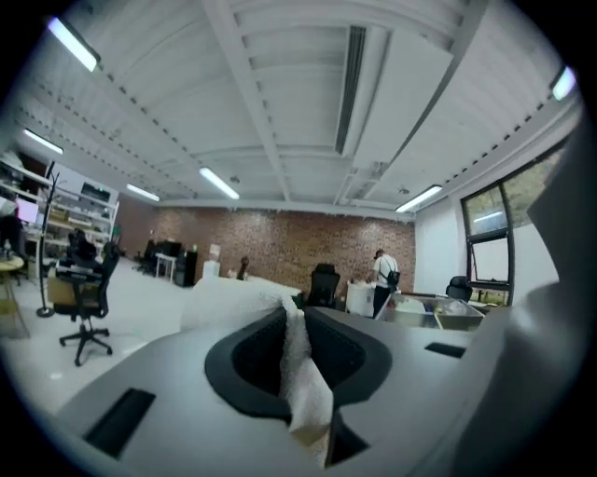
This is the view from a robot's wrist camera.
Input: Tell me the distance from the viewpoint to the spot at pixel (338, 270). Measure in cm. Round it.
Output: Its depth is about 321 centimeters.
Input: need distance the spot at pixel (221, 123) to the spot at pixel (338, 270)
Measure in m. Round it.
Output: Around 3.55 meters.
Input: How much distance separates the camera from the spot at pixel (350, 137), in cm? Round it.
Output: I'd say 126 centimeters.
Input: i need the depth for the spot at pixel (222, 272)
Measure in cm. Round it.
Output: I'd say 344 centimeters.
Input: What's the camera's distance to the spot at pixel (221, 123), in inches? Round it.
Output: Depth: 58 inches.
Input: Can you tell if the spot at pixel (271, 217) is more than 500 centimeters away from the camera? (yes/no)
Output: no
